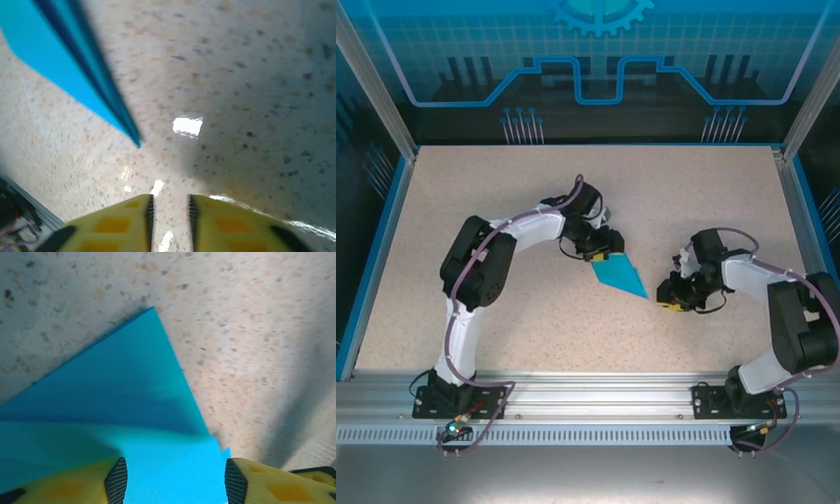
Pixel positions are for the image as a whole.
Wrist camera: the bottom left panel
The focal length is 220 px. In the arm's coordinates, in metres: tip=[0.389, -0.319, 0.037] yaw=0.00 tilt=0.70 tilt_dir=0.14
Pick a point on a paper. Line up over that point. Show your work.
Paper: pixel (122, 387)
Where the gripper would land: (145, 440)
Gap right in the image ≈ -0.010 m
Gap up in the image ≈ 0.032 m
Image right, in the arm's axes = (cos(yaw), sin(yaw)) = (cos(0.00), sin(0.00)) = (1.000, 0.000)
Image up, in the arm's axes = (-sin(yaw), cos(yaw)) = (0.000, 1.000)
Move = gap right · image right + gap up · image up = -0.010 · (1.000, 0.000) + 0.032 · (0.000, 1.000) = (-0.010, 0.032) m
Target = tip + move = (0.389, -0.319) + (-0.010, 0.032) = (0.379, -0.287) m
Length of the move = √((-0.010)² + 0.032²) = 0.034 m
Already lined up (within 0.02 m)? 0.034 ≥ 0.02, so no
